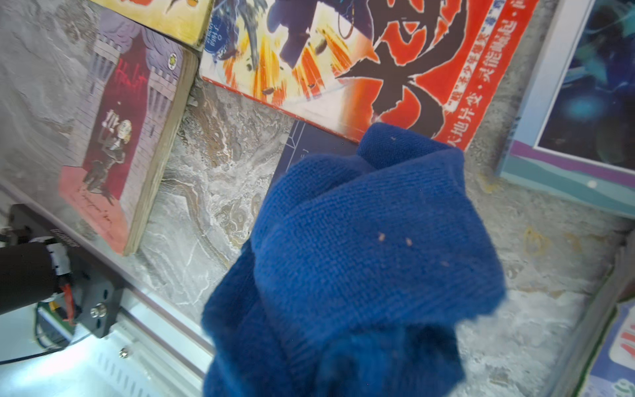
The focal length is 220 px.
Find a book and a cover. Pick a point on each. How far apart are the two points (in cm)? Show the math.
Book: pixel (142, 69), depth ≈ 21.4 cm
Cover: pixel (175, 17), depth ≈ 19.5 cm
Difference across the image ≈ 5.5 cm
Depth difference = 21.4 - 19.5 = 1.9 cm
Total distance = √(difference across the image² + depth difference²) = √(5.5² + 1.9²) = 5.8 cm
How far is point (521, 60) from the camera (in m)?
0.133
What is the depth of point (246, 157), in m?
0.196
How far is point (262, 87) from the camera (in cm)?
17.3
